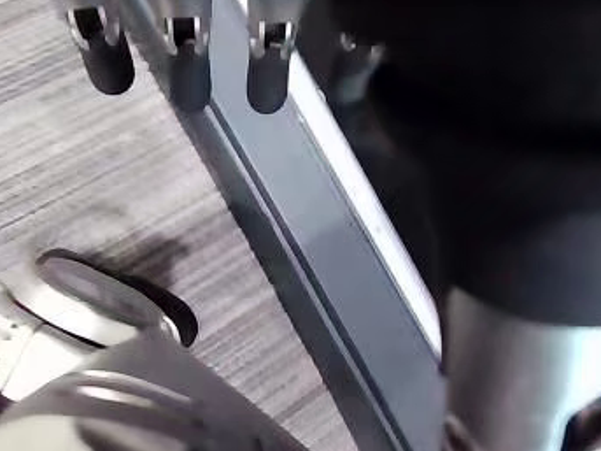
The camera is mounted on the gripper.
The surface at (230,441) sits 0.133m from the camera.
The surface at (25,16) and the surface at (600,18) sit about 0.610m from each other.
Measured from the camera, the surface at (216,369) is 0.563m away.
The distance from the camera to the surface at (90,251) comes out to 0.530m.
